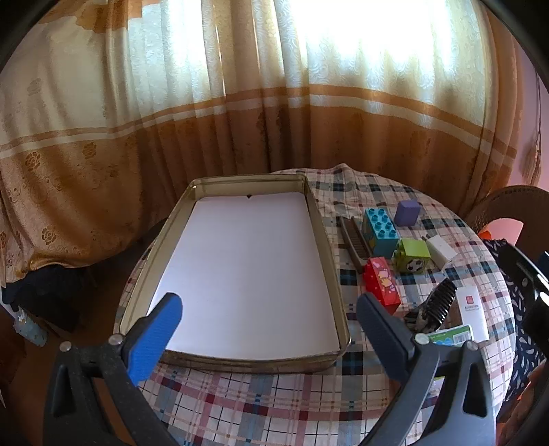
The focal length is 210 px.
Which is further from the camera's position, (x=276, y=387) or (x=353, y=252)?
(x=353, y=252)

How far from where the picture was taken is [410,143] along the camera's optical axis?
43.0 centimetres

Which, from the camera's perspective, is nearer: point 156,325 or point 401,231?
point 156,325

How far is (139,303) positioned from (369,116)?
1.976 ft

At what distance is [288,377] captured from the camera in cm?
15.6

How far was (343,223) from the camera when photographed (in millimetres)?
288

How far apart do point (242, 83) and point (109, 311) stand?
1.270 m

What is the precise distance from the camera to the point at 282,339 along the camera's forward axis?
0.589 feet

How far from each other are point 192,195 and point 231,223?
0.094 metres

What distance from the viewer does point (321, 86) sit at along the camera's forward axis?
1.461 ft

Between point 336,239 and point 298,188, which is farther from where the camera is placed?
point 298,188

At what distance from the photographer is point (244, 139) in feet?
2.146

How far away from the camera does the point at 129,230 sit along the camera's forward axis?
998 mm

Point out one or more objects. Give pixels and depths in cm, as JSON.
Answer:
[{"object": "metal tray", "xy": [328, 247], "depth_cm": 21.3}]

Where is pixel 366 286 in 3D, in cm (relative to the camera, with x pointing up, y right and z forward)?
(-5.9, 11.1, 21.5)

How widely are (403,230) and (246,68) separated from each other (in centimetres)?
59.9

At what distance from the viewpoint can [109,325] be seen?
32.24 inches

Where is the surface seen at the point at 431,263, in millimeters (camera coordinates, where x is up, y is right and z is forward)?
(-41, 228, 228)
